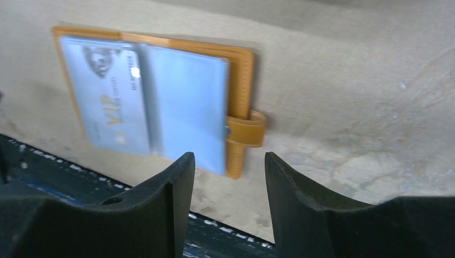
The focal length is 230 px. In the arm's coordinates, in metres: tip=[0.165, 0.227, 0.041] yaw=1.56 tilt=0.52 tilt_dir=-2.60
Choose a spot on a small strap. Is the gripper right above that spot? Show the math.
Small strap: pixel (247, 134)
Where the gripper would land: (238, 141)
Gap right in the picture ≈ 0.006 m
Gap up in the picture ≈ 0.006 m
Picture right, in the arm's axes = (cos(yaw), sin(yaw)) = (cos(1.56), sin(1.56)) = (0.011, 1.000)
Picture up, in the arm's axes = (-sin(yaw), cos(yaw)) = (-1.000, 0.011)
Move = gap right × picture right + gap up × picture up = 0.006 × (0.011, 1.000) + 0.006 × (-1.000, 0.011) = (-0.006, 0.006) m
Target = tip + move = (0.165, 0.227) + (-0.006, 0.006) = (0.159, 0.233) m
Length of the move = √((-0.006)² + 0.006²) = 0.008 m
Lined up (within 0.02 m)? 0.008 < 0.02, so yes
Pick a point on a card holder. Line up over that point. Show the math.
Card holder: pixel (243, 120)
Where the gripper would land: (238, 141)
Gap right in the picture ≈ 0.003 m
Gap up in the picture ≈ 0.015 m
Picture right, in the arm's axes = (cos(yaw), sin(yaw)) = (cos(1.56), sin(1.56)) = (0.011, 1.000)
Picture up, in the arm's axes = (-sin(yaw), cos(yaw)) = (-1.000, 0.011)
Move = gap right × picture right + gap up × picture up = 0.003 × (0.011, 1.000) + 0.015 × (-1.000, 0.011) = (-0.015, 0.003) m
Target = tip + move = (0.165, 0.227) + (-0.015, 0.003) = (0.150, 0.230) m
Length of the move = √((-0.015)² + 0.003²) = 0.015 m
Already lined up (within 0.02 m)? 0.015 < 0.02, so yes
